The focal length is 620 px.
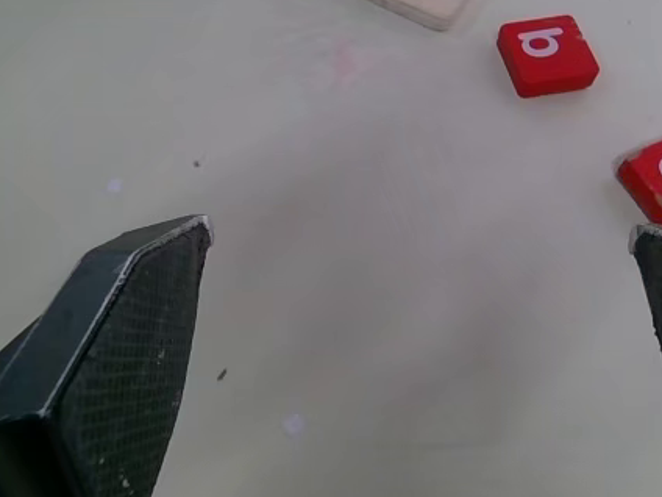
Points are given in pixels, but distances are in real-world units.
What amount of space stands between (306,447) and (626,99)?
16.9cm

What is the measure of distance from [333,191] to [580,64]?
10.6cm

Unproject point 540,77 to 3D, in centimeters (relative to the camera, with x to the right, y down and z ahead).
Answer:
(7.8, -6.3, 21.9)

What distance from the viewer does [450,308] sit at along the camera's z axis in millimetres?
182

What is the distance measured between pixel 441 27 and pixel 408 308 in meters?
0.12

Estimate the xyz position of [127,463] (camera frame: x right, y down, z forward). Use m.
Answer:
(-0.023, 0.024, 0.072)

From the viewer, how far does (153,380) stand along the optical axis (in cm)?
7.9

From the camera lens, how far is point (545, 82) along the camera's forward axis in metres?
0.22

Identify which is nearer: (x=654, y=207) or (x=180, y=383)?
(x=180, y=383)

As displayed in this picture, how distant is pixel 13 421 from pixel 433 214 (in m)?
0.16

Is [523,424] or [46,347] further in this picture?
[523,424]

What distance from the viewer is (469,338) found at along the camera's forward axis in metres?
0.18

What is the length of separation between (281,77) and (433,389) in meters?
0.13

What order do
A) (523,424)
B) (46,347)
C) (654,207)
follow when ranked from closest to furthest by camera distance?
(46,347) → (523,424) → (654,207)

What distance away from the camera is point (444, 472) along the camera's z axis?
152 millimetres

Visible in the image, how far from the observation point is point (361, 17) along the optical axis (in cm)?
24.2

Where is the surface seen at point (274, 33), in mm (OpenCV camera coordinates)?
(-22, -85, 239)

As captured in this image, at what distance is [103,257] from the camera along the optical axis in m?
0.08

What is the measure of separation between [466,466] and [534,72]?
0.14m

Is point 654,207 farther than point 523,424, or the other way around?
point 654,207

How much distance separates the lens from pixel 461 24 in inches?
9.43

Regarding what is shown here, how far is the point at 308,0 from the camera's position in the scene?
0.812 ft

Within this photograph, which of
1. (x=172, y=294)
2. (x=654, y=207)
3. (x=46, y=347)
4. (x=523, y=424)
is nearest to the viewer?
(x=46, y=347)
